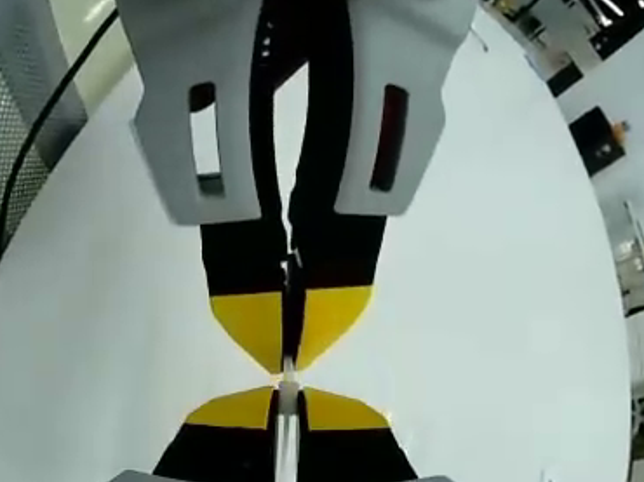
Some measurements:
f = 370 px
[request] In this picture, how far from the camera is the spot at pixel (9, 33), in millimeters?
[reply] Approximately 130 millimeters.
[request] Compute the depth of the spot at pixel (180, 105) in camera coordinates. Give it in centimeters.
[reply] It's about 7 centimeters away.
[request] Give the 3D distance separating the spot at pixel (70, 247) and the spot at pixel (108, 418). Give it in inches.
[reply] Around 4 inches.
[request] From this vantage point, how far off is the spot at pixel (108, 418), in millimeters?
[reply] It's roughly 161 millimeters from the lens.
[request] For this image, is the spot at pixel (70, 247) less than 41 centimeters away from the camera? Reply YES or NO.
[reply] YES
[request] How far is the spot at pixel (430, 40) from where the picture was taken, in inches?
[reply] It's about 3 inches away.
